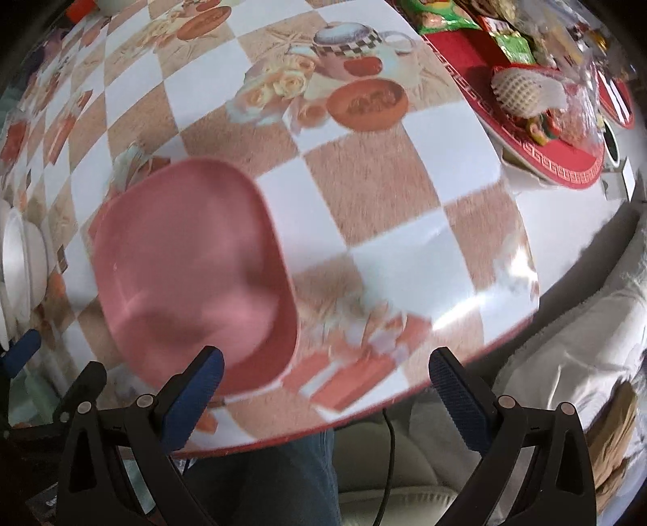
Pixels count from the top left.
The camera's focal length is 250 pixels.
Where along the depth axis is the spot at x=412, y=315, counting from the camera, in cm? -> 16.3 centimetres
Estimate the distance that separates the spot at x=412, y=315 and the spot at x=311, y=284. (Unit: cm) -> 7.2 centimetres
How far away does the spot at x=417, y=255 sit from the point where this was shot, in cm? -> 15.5 centimetres
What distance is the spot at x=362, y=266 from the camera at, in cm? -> 15.8 centimetres
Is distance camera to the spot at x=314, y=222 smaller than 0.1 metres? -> no
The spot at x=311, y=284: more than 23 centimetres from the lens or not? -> no
